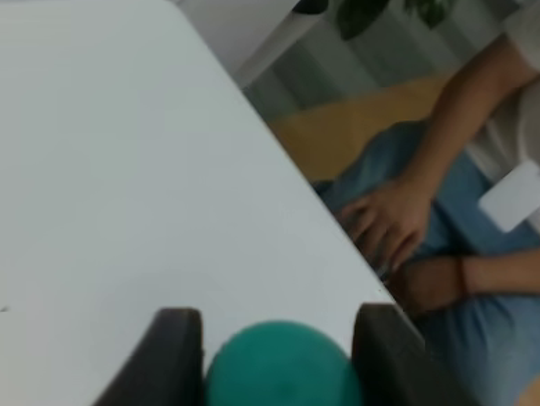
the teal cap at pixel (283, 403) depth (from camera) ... 4.1 in
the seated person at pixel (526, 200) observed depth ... 47.8 in
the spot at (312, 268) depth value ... 26.5 in
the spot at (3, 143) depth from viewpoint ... 21.4 in
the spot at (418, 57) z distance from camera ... 104.4 in
